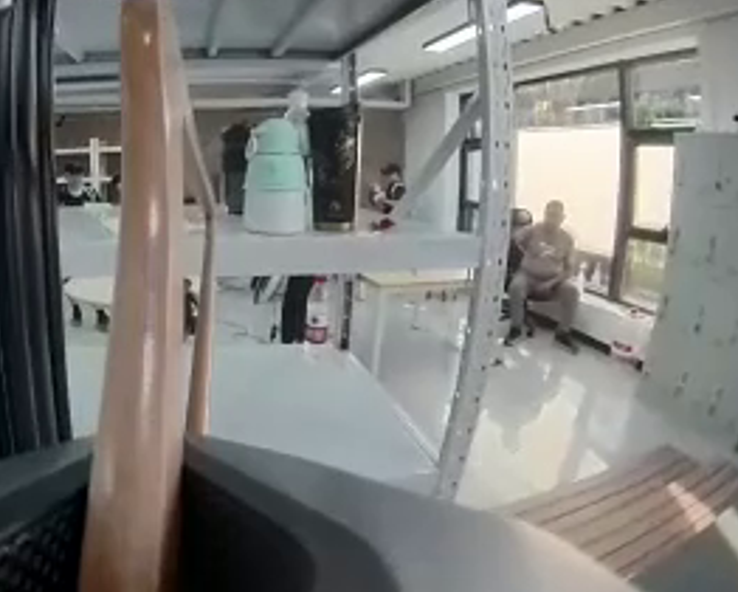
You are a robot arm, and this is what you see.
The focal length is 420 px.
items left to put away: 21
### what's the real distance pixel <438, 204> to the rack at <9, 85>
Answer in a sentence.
I get 5.17 m.

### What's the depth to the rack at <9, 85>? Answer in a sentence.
It's roughly 0.11 m from the lens.

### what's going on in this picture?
it's a view through a metal shelving unit with bottles on it, looking into a bright room where someone is sitting by the windows and a brown wooden piece stands up close on the left.

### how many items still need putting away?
there are 21 items left to put away.

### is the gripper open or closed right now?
i can't tell, since the gripper's jaws aren't clearly visible in this view.

